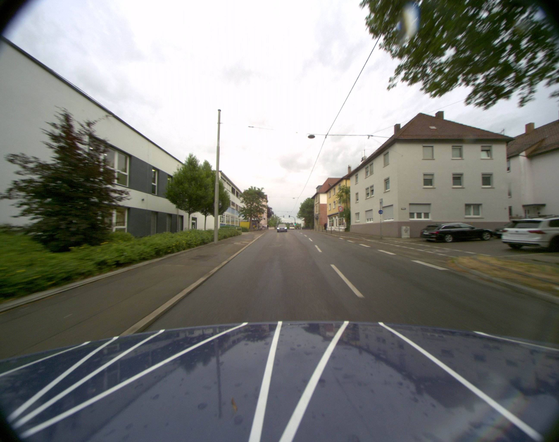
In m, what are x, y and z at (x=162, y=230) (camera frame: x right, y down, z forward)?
(-11.78, 0.73, 19.53)

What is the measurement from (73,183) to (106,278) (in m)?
4.61

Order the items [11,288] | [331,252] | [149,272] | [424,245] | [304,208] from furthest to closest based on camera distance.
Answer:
[304,208] → [424,245] → [331,252] → [149,272] → [11,288]

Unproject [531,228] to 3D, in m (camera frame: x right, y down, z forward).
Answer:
(12.38, 0.28, 9.70)

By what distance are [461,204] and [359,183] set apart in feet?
39.2

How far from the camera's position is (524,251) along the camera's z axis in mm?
10475

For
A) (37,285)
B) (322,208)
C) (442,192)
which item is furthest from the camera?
(322,208)

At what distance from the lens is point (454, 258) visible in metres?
9.10

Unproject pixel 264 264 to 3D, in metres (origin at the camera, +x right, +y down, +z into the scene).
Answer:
(-0.62, 1.62, 7.81)

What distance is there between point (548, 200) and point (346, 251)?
87.2 ft

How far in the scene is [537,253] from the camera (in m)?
9.60

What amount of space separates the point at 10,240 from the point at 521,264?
653 inches

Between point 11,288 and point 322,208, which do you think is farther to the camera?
point 322,208

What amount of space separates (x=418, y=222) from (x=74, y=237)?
2361 centimetres

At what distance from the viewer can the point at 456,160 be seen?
19063mm

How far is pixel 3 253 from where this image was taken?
4732 mm

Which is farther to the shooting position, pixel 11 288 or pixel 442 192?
pixel 442 192

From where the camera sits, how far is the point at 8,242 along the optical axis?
559cm

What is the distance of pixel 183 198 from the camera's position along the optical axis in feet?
55.2

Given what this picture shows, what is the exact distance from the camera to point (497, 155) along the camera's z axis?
19.1 metres

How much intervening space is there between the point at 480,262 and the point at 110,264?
11716 mm

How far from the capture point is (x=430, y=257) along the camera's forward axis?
923 cm

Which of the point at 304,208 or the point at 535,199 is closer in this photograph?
the point at 535,199
